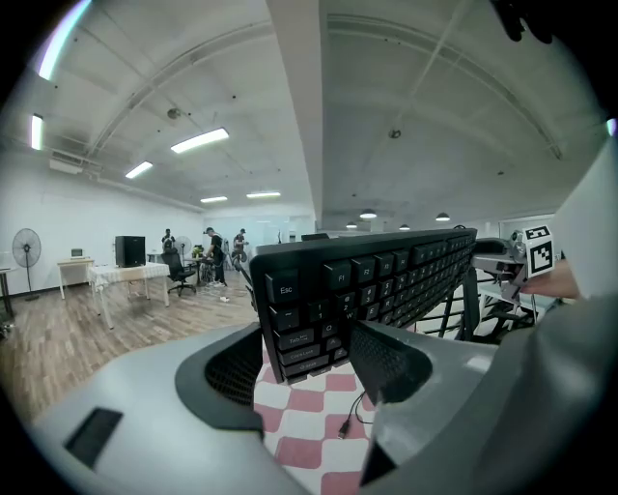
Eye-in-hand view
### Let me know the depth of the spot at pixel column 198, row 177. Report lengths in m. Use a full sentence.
The depth of the spot at pixel column 198, row 177 is 4.464 metres.

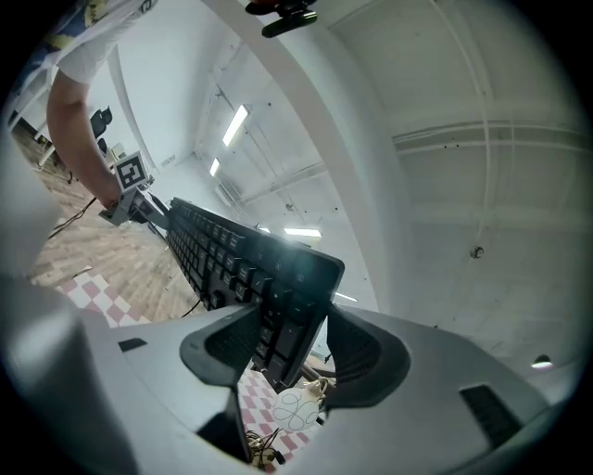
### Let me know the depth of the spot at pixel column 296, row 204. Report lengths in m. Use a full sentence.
The depth of the spot at pixel column 296, row 204 is 4.057 metres.

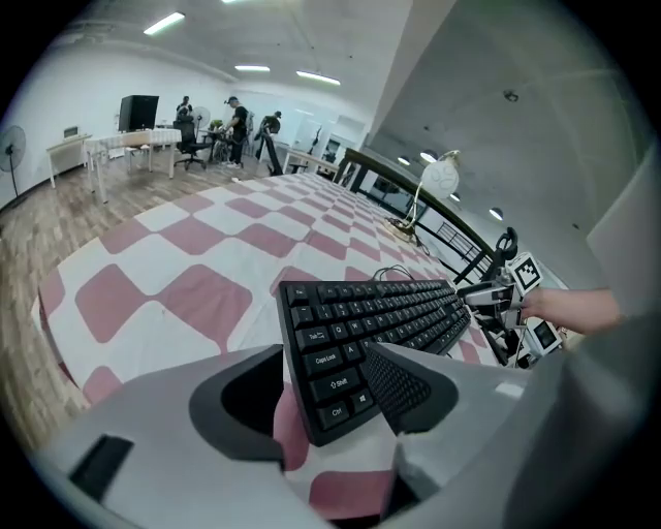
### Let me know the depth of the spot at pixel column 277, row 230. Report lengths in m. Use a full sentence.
The depth of the spot at pixel column 277, row 230 is 0.272 metres.

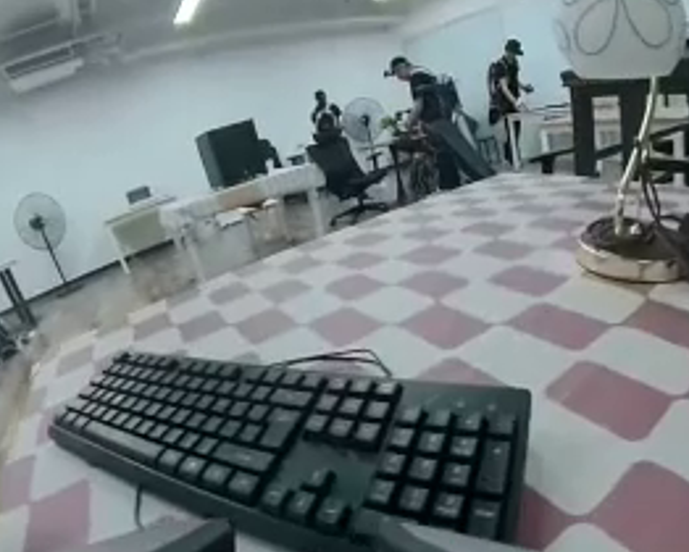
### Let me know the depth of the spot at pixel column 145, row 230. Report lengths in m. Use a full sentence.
The depth of the spot at pixel column 145, row 230 is 5.520 metres.

